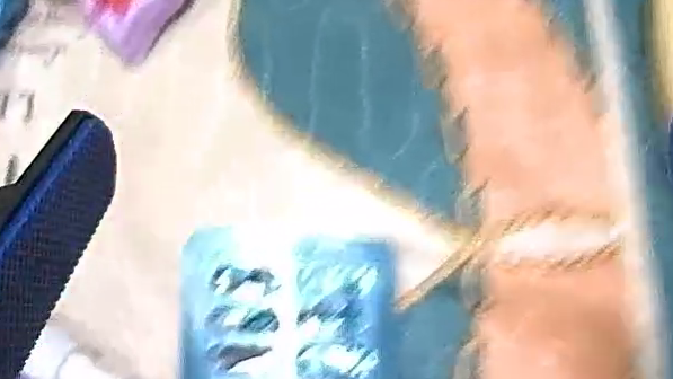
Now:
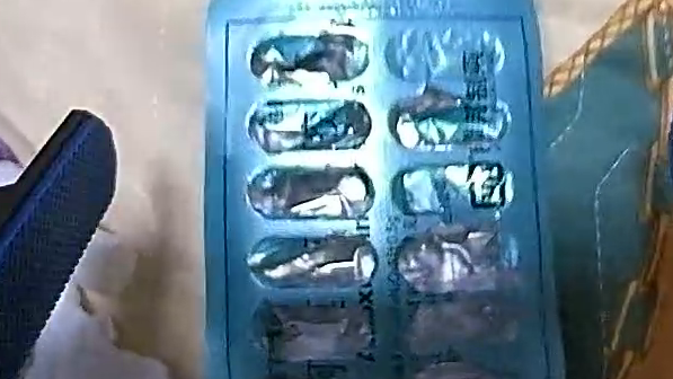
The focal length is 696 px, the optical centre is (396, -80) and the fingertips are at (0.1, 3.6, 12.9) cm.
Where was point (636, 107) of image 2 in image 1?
[455, 321]
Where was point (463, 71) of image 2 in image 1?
[343, 293]
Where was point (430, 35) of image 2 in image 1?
[323, 269]
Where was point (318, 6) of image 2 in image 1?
[253, 247]
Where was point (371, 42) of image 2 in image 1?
[285, 272]
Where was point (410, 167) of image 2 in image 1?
[305, 349]
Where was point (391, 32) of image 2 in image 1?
[299, 266]
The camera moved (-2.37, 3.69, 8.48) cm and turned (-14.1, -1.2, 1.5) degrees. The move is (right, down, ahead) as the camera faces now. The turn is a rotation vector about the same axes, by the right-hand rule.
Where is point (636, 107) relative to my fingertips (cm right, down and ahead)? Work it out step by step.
Same point in image 1: (455, 321)
Lens distortion: large, but it has little effect on this depth
Without the rotation = (455, 321) rotated by (14.1, 1.2, -1.5) degrees = (471, 117)
Disparity in x = 471 - 636 = -165 px
Pixels from centre = 471 - 396 = 75 px
Depth = (focal length * move right - pixels from centre * move ahead) / disparity = (696 * (-2.37) - 75 * 8.48) / (-165) = (-1649.52 - 636) / (-165) = -2285.52 / (-165) = 13.9 cm
Right of the camera ~ 5.1 cm
Down from the camera ~ 4.0 cm
From the fingertips = (right, down, depth) - fingertips = (5.1, 4.0, 13.9) - (0.1, 3.6, 12.9) = (5.0, 0.4, 1.0) cm
Would closing now pinch that exact spot? no
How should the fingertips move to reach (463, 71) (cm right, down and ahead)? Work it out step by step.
Same point in image 1: (343, 293)
Lens distortion: too large to triangulate
Depth ~ 13.6 cm
Right of the camera = (x - centre x) * depth / focal length = (463 - 396) * 13.6 / 696 = 1.3 cm
Down from the camera = (y - centre y) * depth / focal length = (71 - (-80)) * 13.6 / 696 = 3.0 cm
From the fingertips = (right, down, depth) - fingertips = (1.3, 3.0, 13.6) - (0.1, 3.6, 12.9) = (1.2, -0.6, 0.7) cm
Would closing now pinch that exact spot? maybe
